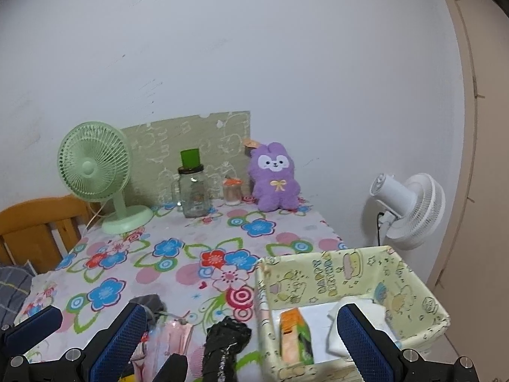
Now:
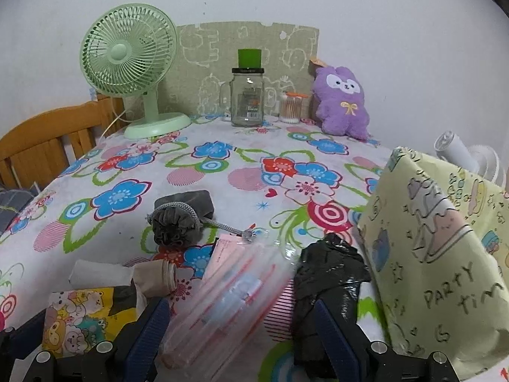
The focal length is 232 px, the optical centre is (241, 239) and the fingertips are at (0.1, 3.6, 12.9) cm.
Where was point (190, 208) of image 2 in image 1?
[147, 308]
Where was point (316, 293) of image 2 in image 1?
[210, 352]
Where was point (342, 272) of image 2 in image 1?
[223, 341]
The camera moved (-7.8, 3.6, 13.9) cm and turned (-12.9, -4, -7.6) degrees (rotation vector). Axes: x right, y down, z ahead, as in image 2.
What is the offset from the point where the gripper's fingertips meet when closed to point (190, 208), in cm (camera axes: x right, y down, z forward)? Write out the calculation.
Same point in image 1: (147, 308)
Lens distortion: too large to triangulate
Depth ≈ 18.6 cm
Right of the camera = (x - centre x) * depth / focal length = (190 - 241) * 18.6 / 232 = -4.1 cm
Down from the camera = (y - centre y) * depth / focal length = (208 - 239) * 18.6 / 232 = -2.5 cm
From the fingertips = (right, down, depth) - fingertips = (-4.1, -2.5, 18.6) - (0.1, 3.6, 12.9) = (-4.2, -6.1, 5.7) cm
Would closing now pinch that exact spot? no
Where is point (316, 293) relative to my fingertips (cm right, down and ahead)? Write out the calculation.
Same point in image 1: (210, 352)
Lens distortion: too large to triangulate
Depth ≈ 13.6 cm
Right of the camera ≈ 4.7 cm
Down from the camera ≈ 3.4 cm
From the fingertips = (right, down, depth) - fingertips = (4.7, 3.4, 13.6) - (0.1, 3.6, 12.9) = (4.6, -0.2, 0.7) cm
Would closing now pinch that exact spot? maybe
